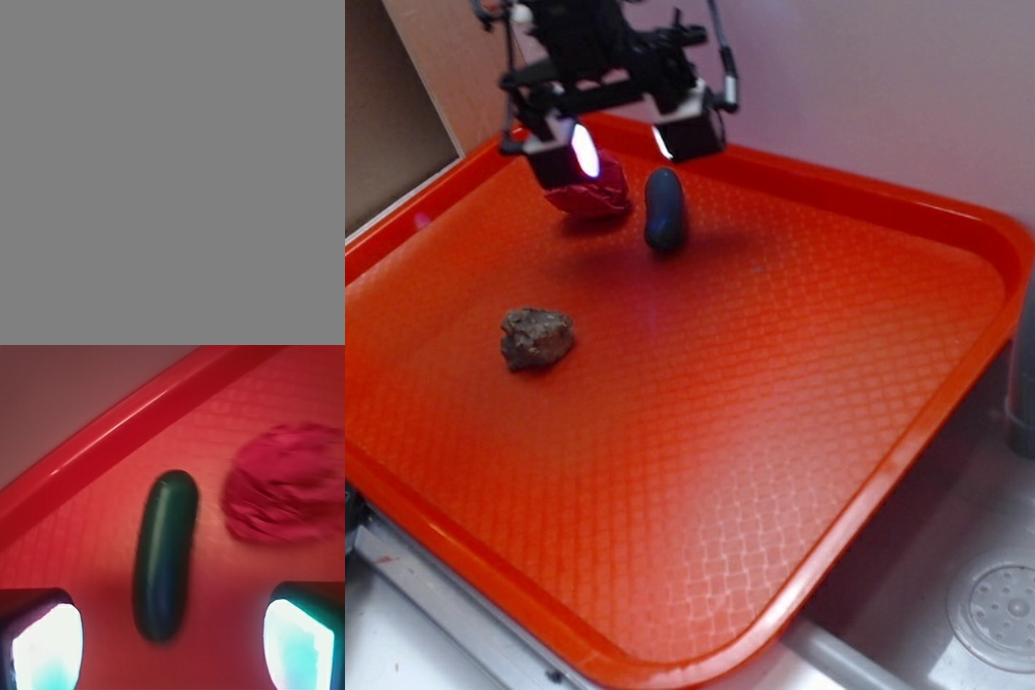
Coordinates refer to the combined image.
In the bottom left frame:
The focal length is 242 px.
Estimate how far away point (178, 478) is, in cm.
11.4
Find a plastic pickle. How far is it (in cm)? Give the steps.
Location: (164, 557)
Edge pixels: (153, 640), (174, 470)
Size in the image = √((174 − 153)² + (640 − 470)²) = 171 px
Actual size ≈ 8.2 cm
Distance = focal length × actual size / size in the image = 242 × 8.2 / 171 = 11.6 cm
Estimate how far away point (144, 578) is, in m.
0.111
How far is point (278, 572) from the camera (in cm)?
11.9
